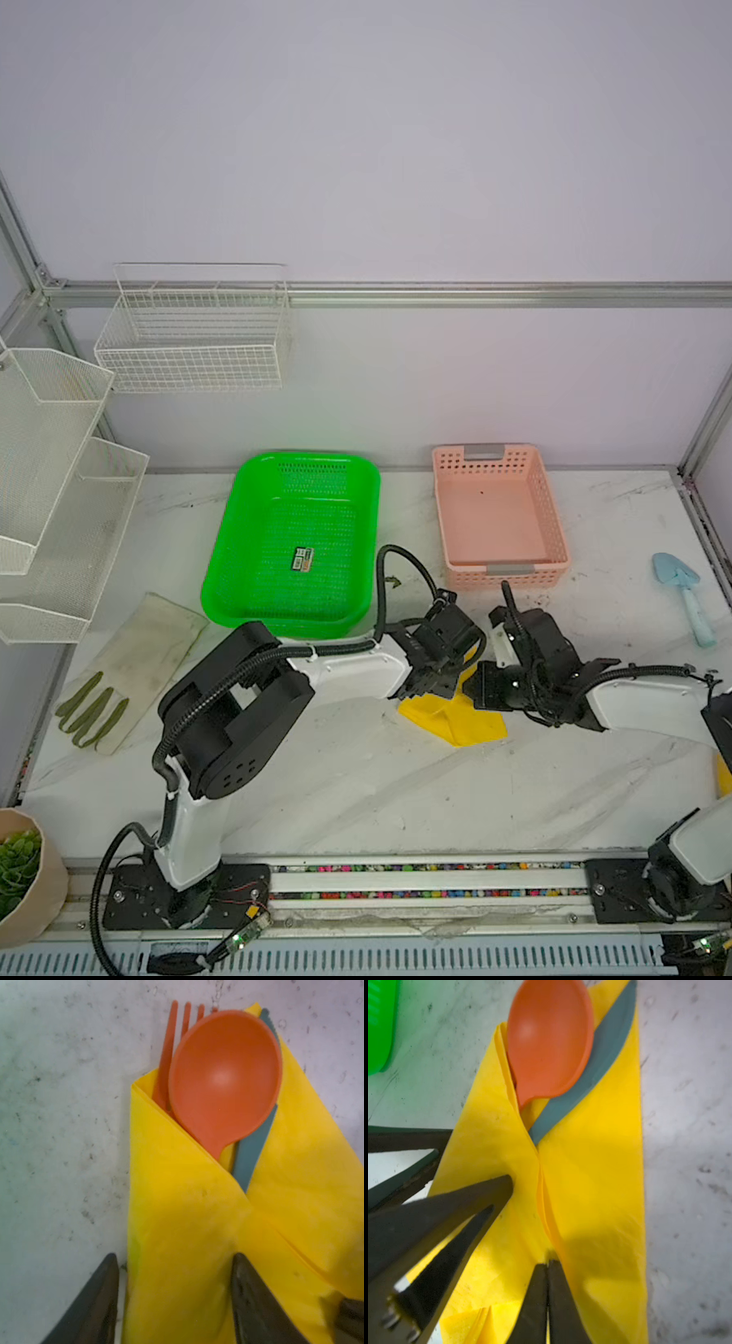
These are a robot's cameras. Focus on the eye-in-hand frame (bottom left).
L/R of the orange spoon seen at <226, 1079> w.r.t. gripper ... Right.
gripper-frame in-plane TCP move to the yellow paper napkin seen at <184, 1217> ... 0 centimeters right and 2 centimeters up.
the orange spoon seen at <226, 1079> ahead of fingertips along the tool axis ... 3 centimeters.
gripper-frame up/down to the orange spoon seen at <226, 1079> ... 6 centimeters up.
